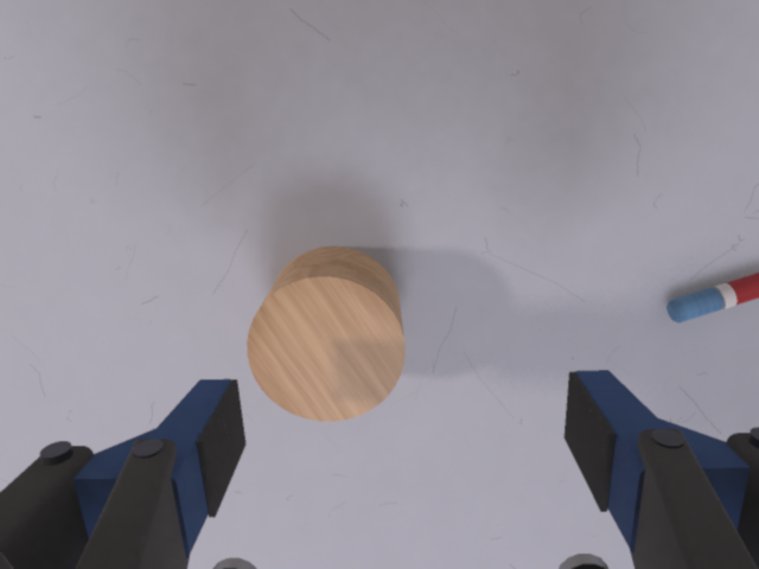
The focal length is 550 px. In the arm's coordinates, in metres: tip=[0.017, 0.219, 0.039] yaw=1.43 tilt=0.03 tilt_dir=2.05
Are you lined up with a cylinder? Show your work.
Cylinder: pixel (329, 336)
Spot straight below the gripper: (398, 357)
Offset right in the picture: about -0.018 m
Offset up in the picture: about 0.007 m
Picture right, in the arm's axes = (cos(yaw), sin(yaw)) = (cos(1.43), sin(1.43)) = (0.140, 0.990)
Picture up, in the arm's axes = (-sin(yaw), cos(yaw)) = (-0.990, 0.140)
Move = offset right * picture right + offset up * picture up = -0.018 * (0.140, 0.990) + 0.007 * (-0.990, 0.140) = (-0.009, -0.017) m
Target = tip + move = (0.017, 0.219) + (-0.009, -0.017) = (0.008, 0.202) m
Length of the move = sqrt((-0.009)^2 + (-0.017)^2) = 0.019 m
Lined up (within 0.02 m)? 0.019 < 0.02, so yes
